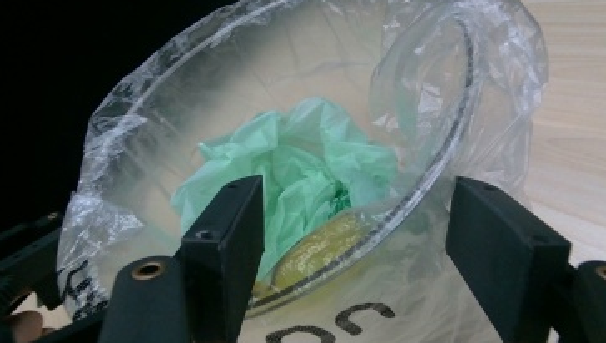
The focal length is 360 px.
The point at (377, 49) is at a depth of 204 mm.
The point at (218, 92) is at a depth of 224 mm.
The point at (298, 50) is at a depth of 220 mm.
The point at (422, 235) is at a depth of 98 mm.
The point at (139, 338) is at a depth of 53 mm.
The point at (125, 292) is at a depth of 62 mm.
